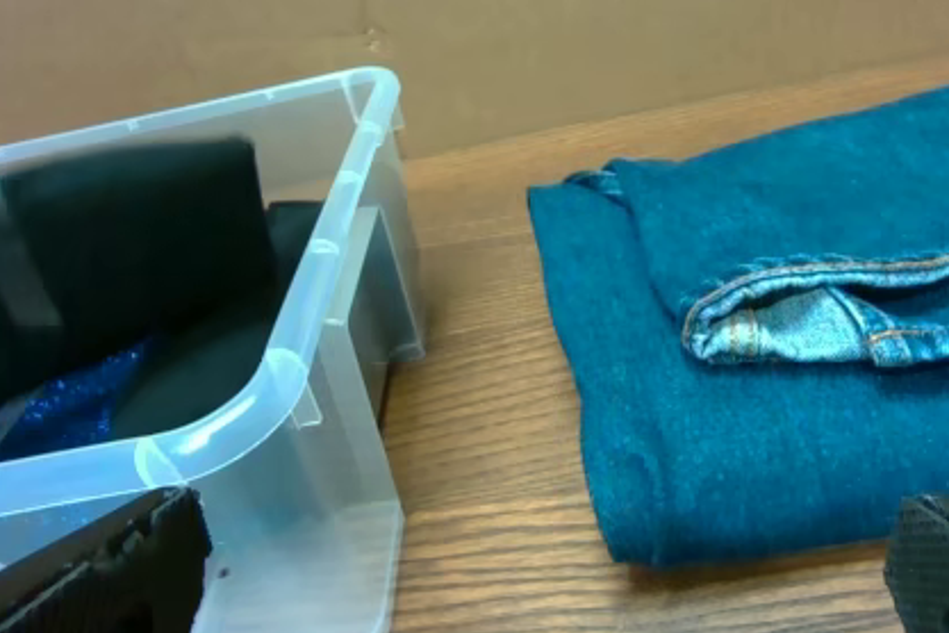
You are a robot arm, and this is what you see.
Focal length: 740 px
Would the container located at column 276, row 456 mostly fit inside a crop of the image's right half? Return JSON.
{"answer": "no"}
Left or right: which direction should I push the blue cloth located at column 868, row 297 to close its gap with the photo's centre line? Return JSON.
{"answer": "left"}
